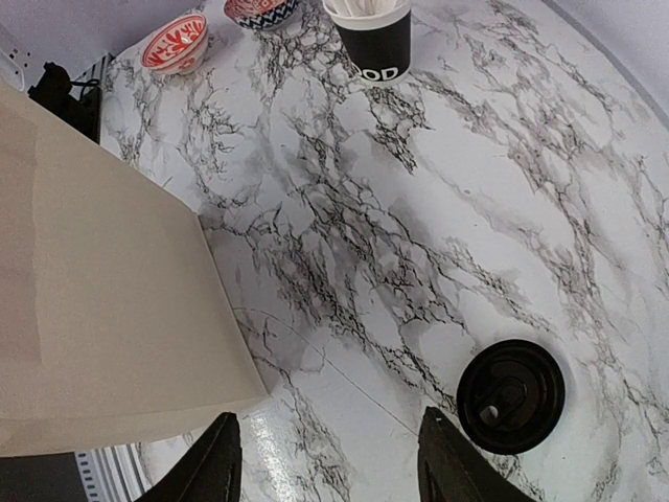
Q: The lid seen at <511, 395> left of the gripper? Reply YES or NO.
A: NO
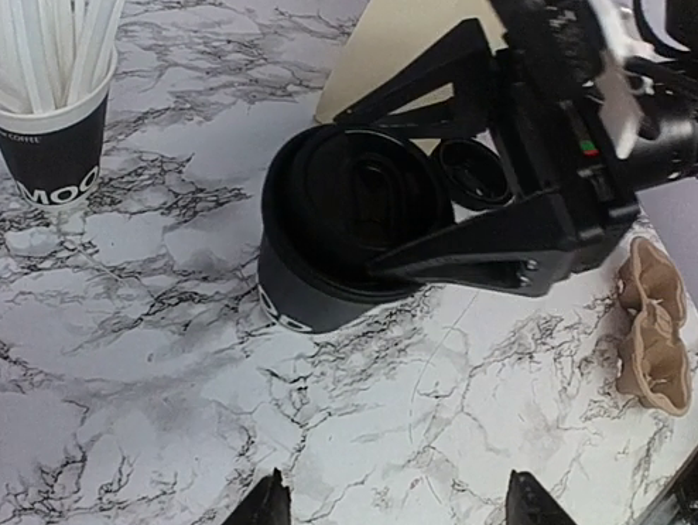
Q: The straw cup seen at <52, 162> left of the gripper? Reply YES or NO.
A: YES
